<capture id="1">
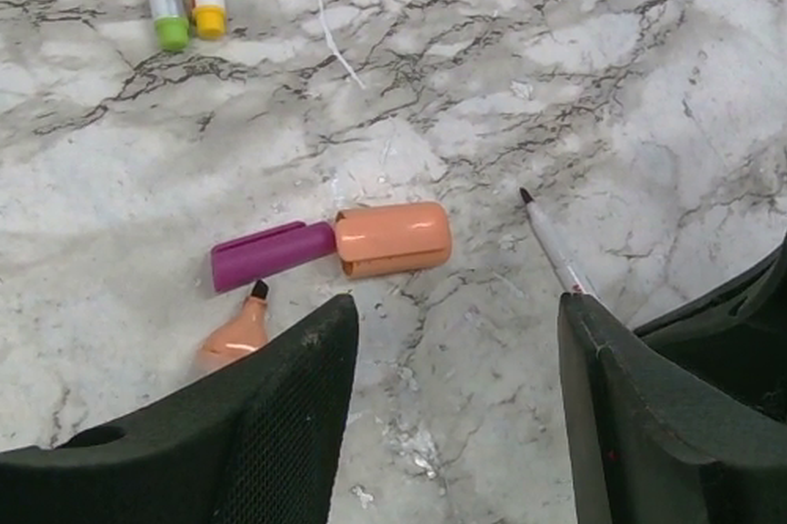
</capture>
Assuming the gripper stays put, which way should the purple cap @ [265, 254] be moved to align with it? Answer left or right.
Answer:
right
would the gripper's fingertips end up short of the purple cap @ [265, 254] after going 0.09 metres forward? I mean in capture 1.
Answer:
nope
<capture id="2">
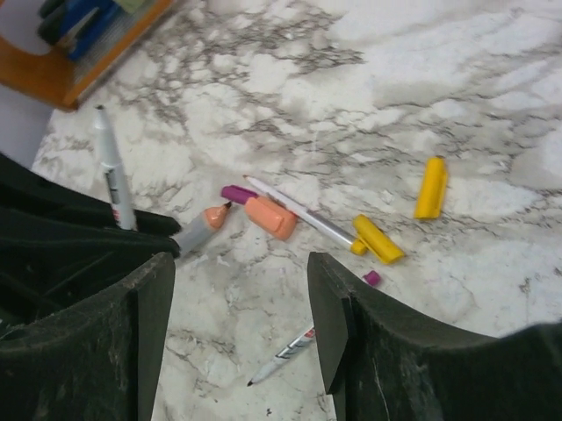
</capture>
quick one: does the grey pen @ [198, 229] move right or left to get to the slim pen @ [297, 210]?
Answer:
right
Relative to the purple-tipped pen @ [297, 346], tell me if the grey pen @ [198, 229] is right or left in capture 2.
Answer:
left
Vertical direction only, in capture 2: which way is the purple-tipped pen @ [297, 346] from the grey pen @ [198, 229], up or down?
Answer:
down
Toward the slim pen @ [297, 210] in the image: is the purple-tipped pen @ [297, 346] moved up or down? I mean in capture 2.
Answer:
up
